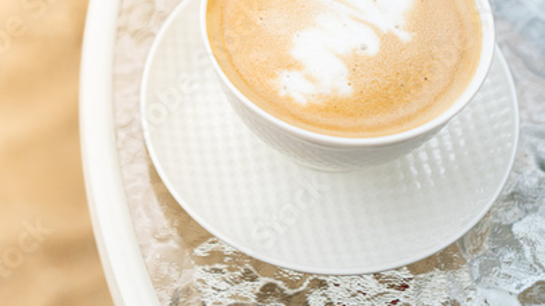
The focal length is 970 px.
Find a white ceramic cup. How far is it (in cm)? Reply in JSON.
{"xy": [298, 140], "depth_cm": 33.4}
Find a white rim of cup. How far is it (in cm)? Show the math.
Location: (373, 139)
Edge pixels: (201, 18), (494, 47)
Apparent size = sqrt((494 - 201)^2 + (47 - 18)^2) = 294 px
Actual size: about 10.5 cm
Distance = focal length * actual size / apparent size = 970 * 10.5 / 294 = 34.6 cm
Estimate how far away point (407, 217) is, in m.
0.361
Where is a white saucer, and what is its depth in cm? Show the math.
Location: (311, 197)
Edge pixels: (144, 132), (489, 208)
Apparent size = sqrt((489 - 144)^2 + (208 - 132)^2) = 353 px
Actual size: about 13.4 cm
Distance = focal length * actual size / apparent size = 970 * 13.4 / 353 = 36.8 cm
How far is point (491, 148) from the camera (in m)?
0.369
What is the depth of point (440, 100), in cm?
34.4
